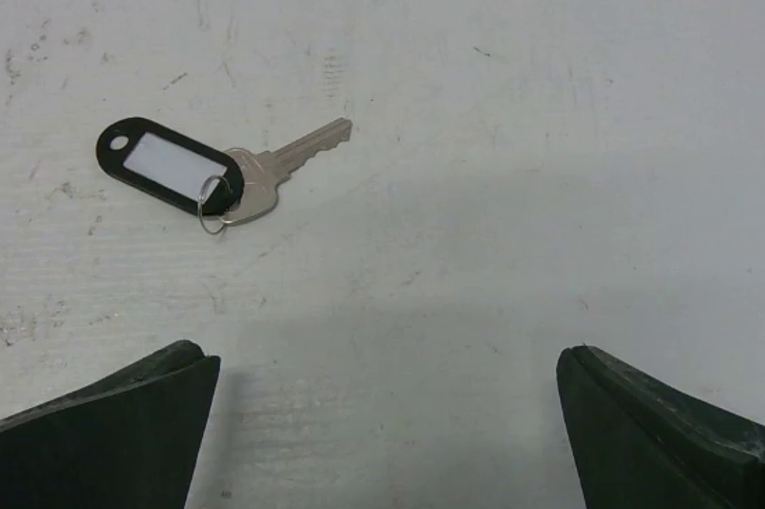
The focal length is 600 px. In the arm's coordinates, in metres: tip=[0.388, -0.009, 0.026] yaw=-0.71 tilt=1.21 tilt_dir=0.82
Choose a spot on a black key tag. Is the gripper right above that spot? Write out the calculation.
Black key tag: at (145, 155)
Spot straight below the gripper: (377, 375)
Error right in the image: about -0.073 m
Error up in the image: about 0.068 m
Image right, in the arm's axes = (cos(yaw), sin(yaw)) = (cos(-0.71), sin(-0.71)) = (0.758, -0.652)
Image up, in the arm's axes = (-sin(yaw), cos(yaw)) = (0.652, 0.758)
Move = error right * image right + error up * image up = -0.073 * (0.758, -0.652) + 0.068 * (0.652, 0.758) = (-0.011, 0.099) m
New position = tip + move = (0.388, -0.009) + (-0.011, 0.099) = (0.377, 0.090) m
Length of the move = sqrt((-0.011)^2 + 0.099^2) = 0.100 m
Lined up (within 0.02 m)? 0.100 >= 0.02, so no
